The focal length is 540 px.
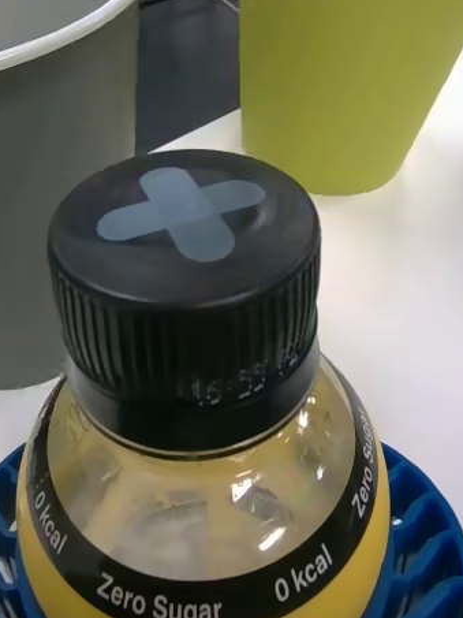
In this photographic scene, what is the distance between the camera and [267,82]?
408 mm

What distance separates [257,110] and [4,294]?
275mm

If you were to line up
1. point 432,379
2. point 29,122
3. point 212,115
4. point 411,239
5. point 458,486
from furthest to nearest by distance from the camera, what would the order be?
1. point 212,115
2. point 411,239
3. point 432,379
4. point 458,486
5. point 29,122

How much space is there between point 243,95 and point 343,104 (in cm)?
10.6

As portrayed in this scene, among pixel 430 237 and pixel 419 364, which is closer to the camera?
pixel 419 364

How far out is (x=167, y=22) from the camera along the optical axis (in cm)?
204.2

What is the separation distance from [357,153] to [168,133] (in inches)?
51.04

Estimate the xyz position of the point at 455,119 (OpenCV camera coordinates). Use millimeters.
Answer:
(234, -198, 551)

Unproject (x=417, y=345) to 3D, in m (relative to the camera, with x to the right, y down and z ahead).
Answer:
(0.128, 0.024, 0.379)

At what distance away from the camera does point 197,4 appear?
214.4cm

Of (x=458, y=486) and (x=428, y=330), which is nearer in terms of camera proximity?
(x=458, y=486)

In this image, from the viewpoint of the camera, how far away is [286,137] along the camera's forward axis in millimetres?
432

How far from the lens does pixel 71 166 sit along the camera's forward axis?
0.220 meters

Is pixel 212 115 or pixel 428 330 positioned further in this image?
pixel 212 115

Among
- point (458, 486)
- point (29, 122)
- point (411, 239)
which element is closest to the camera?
point (29, 122)

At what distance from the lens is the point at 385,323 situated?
389mm

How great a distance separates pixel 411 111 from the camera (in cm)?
40.9

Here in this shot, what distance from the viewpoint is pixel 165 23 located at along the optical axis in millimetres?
2034

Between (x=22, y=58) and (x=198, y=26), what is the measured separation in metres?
2.139

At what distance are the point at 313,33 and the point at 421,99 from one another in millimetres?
108

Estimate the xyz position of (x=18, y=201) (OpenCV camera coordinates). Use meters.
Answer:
(-0.088, -0.044, 0.215)

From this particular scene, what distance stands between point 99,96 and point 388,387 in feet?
0.838

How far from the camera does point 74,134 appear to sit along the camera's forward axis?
208 mm
